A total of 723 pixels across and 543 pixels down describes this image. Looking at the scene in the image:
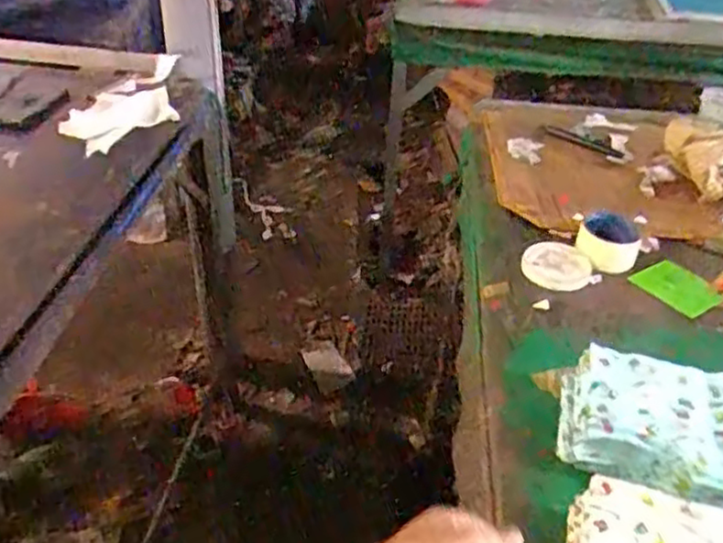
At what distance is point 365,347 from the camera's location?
2083 millimetres

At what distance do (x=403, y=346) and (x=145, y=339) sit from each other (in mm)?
880

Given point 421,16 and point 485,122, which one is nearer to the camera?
point 485,122

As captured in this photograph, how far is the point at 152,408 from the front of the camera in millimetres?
1861

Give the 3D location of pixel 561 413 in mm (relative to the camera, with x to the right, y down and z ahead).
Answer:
(210, 149, 743)

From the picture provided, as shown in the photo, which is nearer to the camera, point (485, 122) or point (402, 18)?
point (485, 122)

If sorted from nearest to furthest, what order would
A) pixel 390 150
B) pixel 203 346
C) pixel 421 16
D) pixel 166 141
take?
pixel 166 141 < pixel 421 16 < pixel 203 346 < pixel 390 150

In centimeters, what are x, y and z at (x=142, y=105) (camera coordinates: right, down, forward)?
(-39.3, -29.7, 127.6)

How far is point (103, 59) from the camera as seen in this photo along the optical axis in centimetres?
142.8

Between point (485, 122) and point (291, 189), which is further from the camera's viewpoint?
point (291, 189)

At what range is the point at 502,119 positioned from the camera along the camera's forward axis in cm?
135.1

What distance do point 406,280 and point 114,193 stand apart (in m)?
1.251

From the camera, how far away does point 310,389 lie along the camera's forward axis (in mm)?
2008

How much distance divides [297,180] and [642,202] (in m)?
1.806

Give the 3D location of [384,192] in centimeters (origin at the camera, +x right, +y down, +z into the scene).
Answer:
(8.9, -30.6, 273.9)

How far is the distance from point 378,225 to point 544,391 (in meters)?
1.985

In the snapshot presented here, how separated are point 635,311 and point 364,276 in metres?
1.520

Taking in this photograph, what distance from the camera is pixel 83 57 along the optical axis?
4.713 feet

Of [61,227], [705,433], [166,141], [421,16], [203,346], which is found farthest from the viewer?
[203,346]

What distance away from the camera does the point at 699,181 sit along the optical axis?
42.02 inches

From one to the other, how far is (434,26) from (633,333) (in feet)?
3.588

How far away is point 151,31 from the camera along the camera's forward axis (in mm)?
2220

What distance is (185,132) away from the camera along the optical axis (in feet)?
4.223
